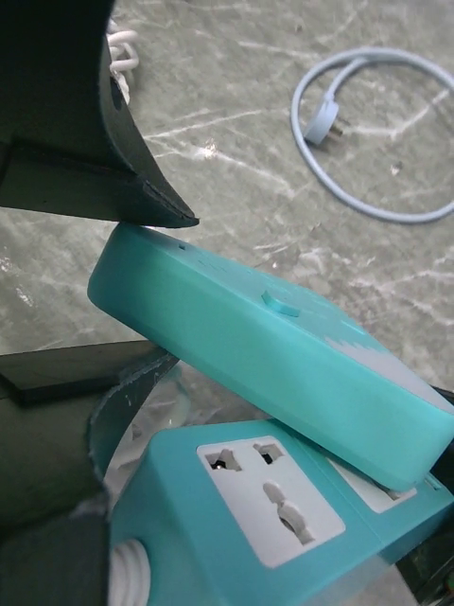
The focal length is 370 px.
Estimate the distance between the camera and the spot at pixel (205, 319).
12.0 cm
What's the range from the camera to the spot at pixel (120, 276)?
12.9 cm
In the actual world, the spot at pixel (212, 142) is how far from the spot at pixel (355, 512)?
31.3 cm
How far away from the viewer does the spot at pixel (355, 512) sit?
9.9 cm
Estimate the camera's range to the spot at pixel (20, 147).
7.2 cm
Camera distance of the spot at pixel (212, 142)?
33.5 cm
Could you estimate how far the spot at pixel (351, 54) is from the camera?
36.4 cm
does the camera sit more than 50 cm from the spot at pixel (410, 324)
no
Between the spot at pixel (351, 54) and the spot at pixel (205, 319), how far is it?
37.5 cm
